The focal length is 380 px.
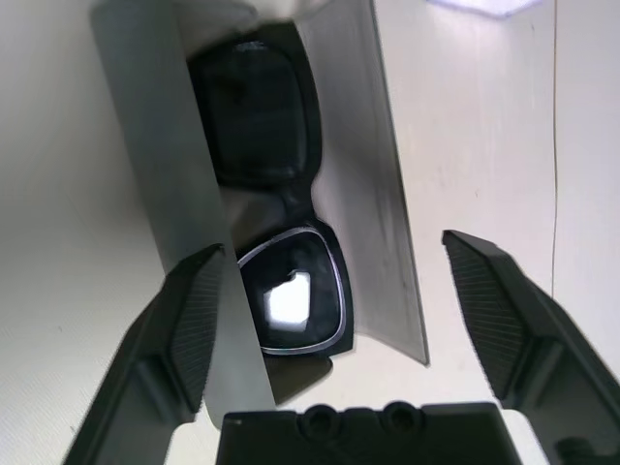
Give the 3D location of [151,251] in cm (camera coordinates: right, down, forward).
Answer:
(-5.6, 0.7, 13.8)

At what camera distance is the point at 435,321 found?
23.1 cm

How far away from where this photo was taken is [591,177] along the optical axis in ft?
1.137

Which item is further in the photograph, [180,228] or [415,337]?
[415,337]

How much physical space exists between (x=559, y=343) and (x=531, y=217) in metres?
0.253

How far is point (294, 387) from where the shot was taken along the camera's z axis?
142 millimetres

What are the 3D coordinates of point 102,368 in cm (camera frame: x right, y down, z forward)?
(-6.9, 4.7, 13.0)

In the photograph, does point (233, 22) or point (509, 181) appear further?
point (509, 181)

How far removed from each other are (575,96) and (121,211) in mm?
371

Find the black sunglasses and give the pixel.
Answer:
(279, 231)

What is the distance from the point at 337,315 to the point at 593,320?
1.110ft

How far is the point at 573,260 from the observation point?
13.10 inches

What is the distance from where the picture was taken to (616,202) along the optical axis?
1.240 ft

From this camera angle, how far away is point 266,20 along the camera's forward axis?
0.531ft

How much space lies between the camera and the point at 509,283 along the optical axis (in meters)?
0.089

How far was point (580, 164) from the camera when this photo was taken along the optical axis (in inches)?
13.13

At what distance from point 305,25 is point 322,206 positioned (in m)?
0.083

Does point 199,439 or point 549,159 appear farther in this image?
point 549,159
